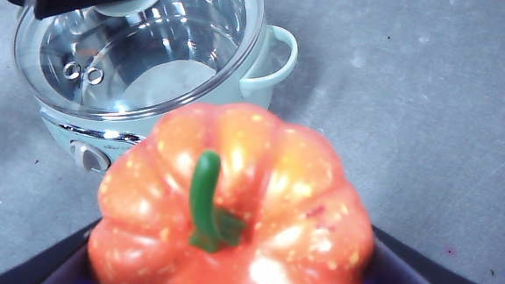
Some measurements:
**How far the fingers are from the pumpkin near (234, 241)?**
0.043 meters

